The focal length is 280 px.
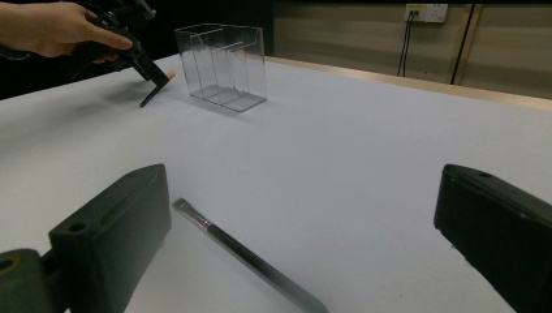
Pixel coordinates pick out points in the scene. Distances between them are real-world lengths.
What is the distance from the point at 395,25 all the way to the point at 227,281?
1.499 meters

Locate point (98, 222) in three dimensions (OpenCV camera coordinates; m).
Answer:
(-0.038, 0.014, 0.060)

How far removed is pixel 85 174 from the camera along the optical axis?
29.6 centimetres

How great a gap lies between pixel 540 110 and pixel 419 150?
0.614 ft

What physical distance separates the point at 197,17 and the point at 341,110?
2.818 feet

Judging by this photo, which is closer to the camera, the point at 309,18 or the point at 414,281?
the point at 414,281

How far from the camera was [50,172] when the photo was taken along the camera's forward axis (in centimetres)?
30.3

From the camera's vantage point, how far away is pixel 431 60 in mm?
1364

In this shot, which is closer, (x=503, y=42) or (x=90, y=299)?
(x=90, y=299)

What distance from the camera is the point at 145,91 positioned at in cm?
49.3

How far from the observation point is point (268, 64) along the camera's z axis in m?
0.578

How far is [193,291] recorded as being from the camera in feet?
0.582

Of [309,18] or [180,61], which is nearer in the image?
[180,61]

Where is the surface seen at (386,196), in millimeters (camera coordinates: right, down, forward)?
(92, 34, 236)

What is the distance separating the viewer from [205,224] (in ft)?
0.735

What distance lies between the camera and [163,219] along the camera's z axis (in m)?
0.086

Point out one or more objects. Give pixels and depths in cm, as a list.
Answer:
- flat brush (248, 257): 19.5 cm

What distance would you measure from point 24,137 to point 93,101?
0.122 m
